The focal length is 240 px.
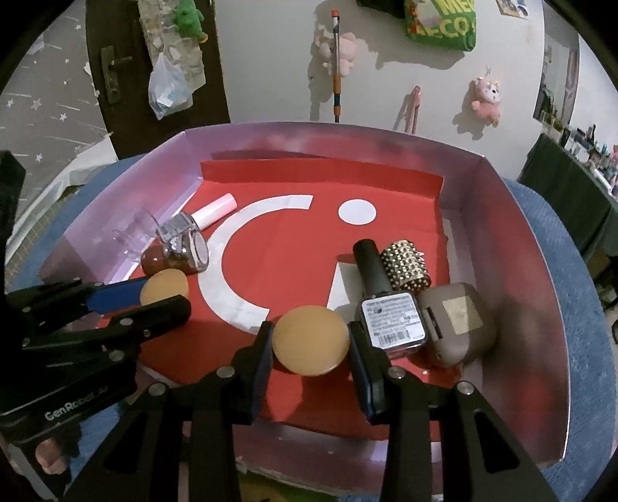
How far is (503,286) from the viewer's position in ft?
0.363

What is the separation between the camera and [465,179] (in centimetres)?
16.9

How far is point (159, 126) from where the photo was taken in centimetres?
73.1

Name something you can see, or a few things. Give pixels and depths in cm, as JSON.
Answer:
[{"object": "studded roll", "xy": [405, 267], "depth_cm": 13.3}]

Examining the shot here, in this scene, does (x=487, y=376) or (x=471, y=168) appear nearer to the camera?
(x=487, y=376)

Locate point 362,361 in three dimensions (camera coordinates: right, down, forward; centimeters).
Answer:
(2.1, 3.7, 8.8)

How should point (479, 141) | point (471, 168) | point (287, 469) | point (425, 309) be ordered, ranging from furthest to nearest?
point (479, 141), point (471, 168), point (425, 309), point (287, 469)

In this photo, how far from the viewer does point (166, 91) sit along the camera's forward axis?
0.605 metres

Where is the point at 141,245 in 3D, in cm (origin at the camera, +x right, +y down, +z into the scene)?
(-16.6, -2.3, 19.1)

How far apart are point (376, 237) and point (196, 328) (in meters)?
0.147

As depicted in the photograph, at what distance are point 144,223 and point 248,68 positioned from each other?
1.293 meters

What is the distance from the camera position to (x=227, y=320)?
142mm

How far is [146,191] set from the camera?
19.2 centimetres

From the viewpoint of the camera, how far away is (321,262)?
6.63 inches

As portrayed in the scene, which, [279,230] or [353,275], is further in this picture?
[279,230]

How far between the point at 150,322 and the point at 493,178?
0.249 meters

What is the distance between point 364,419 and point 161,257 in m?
0.171

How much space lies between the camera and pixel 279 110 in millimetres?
1119
